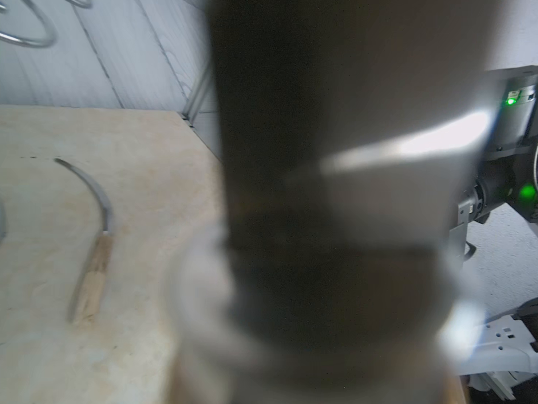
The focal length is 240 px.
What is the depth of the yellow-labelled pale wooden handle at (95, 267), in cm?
33.4
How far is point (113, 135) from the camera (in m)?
0.510
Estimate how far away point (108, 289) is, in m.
0.344
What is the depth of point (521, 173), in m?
0.231
